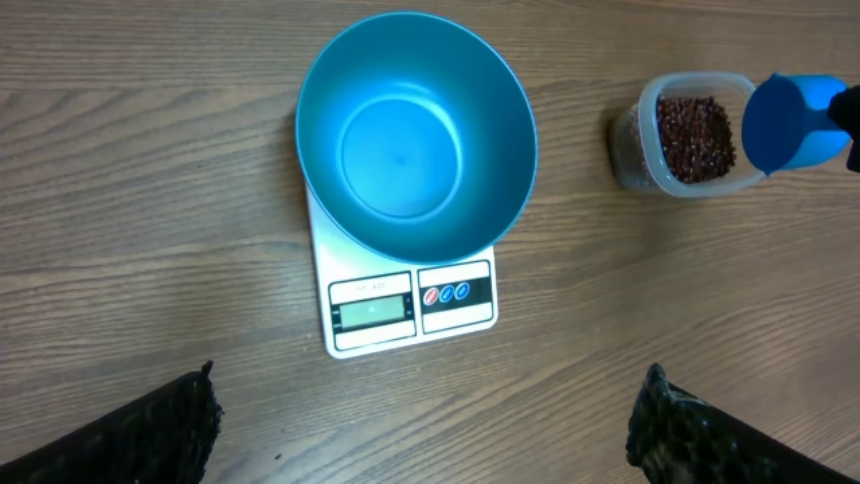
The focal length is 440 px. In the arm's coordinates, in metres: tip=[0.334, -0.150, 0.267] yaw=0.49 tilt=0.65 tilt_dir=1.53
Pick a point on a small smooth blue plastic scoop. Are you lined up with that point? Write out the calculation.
Small smooth blue plastic scoop: pixel (801, 114)
Going straight down, the gripper lands at: (307, 314)
Offset right in the picture ~ 0.377 m
Offset up in the picture ~ 0.166 m
Picture right, in the arm's axes = (cos(yaw), sin(yaw)) = (cos(0.49), sin(0.49)) = (0.882, 0.471)
Picture up, in the arm's axes = (-sin(yaw), cos(yaw)) = (-0.471, 0.882)
Move = offset right * picture right + offset up * picture up = 0.377 * (0.882, 0.471) + 0.166 * (-0.471, 0.882) = (0.254, 0.324) m
Goal = tip + move = (0.334, -0.150) + (0.254, 0.324) = (0.588, 0.174) m
Distance to move = sqrt(0.254**2 + 0.324**2) = 0.412 m
Lined up (within 0.02 m)? 0.412 >= 0.02, so no
